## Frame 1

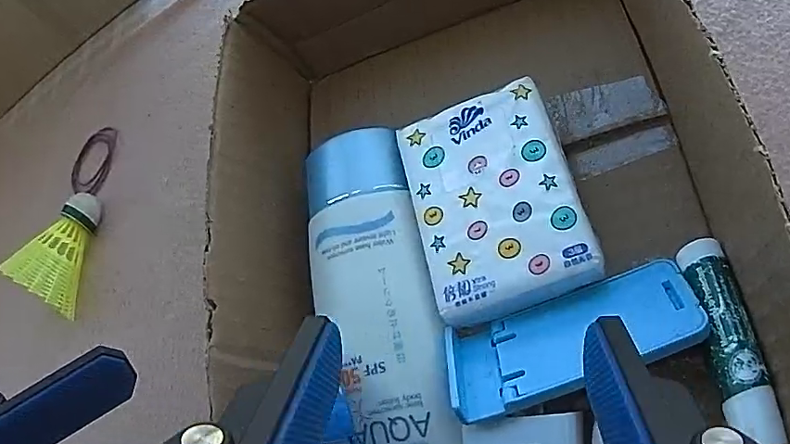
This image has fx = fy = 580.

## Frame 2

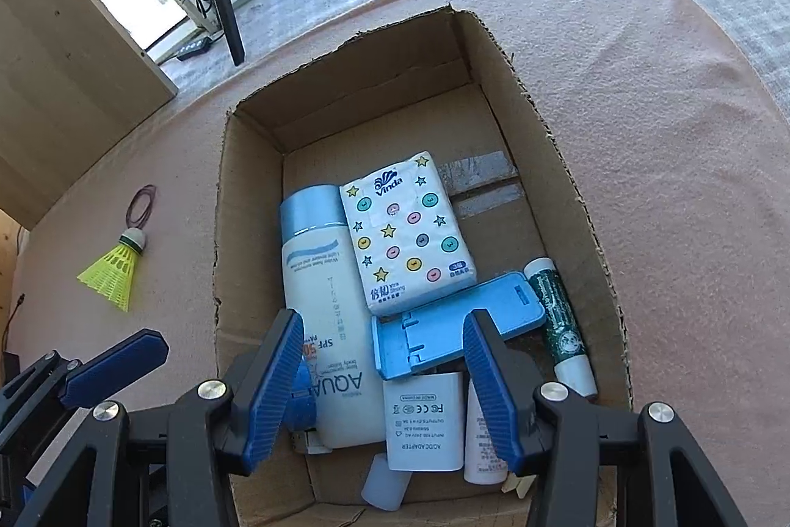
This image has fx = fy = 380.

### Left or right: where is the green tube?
Right

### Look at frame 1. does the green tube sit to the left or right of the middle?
Right

